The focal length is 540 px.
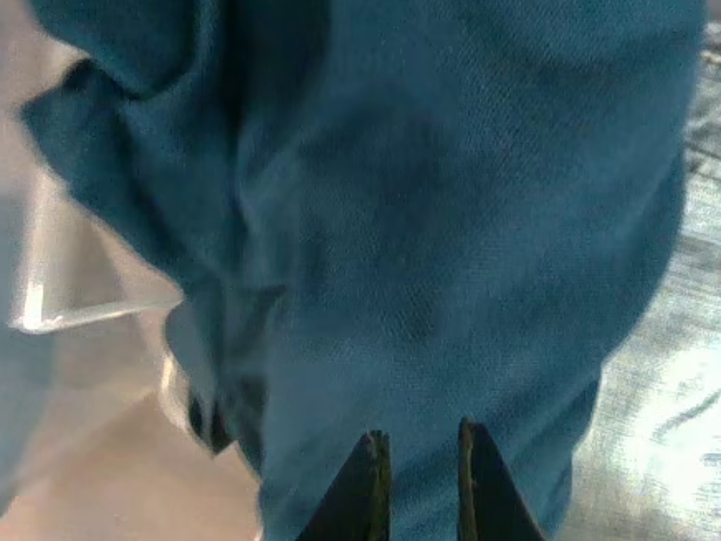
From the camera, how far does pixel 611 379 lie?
0.200 m

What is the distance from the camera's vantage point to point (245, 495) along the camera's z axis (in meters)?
0.290

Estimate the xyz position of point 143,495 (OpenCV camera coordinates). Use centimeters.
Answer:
(-11.8, 12.3, 30.3)

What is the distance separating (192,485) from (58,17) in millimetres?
235

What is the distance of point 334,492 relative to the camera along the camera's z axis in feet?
0.234

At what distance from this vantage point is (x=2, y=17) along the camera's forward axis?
27.2 cm

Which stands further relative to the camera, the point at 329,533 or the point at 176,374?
the point at 176,374

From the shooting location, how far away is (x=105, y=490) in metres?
0.307

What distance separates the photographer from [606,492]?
0.702 feet

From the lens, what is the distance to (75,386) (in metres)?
0.297

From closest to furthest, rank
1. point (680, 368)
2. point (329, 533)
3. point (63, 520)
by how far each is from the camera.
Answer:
point (329, 533), point (680, 368), point (63, 520)

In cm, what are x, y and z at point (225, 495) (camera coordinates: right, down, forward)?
(-7.1, 12.0, 29.2)

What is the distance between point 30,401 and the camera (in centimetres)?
29.6

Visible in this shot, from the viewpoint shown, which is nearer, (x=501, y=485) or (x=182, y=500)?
(x=501, y=485)

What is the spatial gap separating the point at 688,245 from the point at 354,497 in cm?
16.4

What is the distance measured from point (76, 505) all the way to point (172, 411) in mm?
87

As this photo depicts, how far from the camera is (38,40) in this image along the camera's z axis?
270mm

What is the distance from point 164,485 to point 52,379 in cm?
8.2

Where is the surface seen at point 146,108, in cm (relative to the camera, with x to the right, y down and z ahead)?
(-6.2, -4.7, 16.0)

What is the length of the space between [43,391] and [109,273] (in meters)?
0.077

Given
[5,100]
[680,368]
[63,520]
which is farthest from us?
[63,520]

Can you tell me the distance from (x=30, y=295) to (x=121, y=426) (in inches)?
3.28
